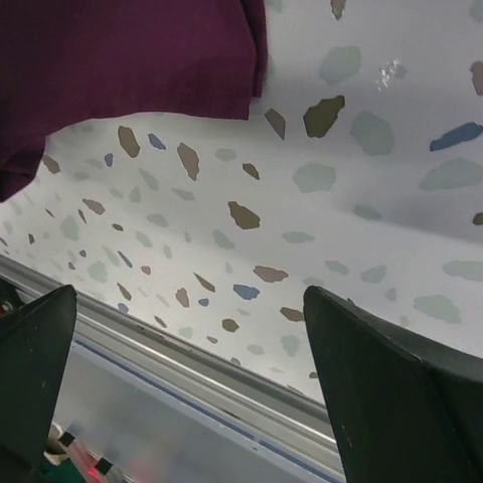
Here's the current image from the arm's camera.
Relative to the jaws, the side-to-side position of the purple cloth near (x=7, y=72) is 8.2 cm to the left.
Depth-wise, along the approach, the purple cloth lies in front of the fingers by 9.2 cm.
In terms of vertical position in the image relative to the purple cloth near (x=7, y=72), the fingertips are further down.
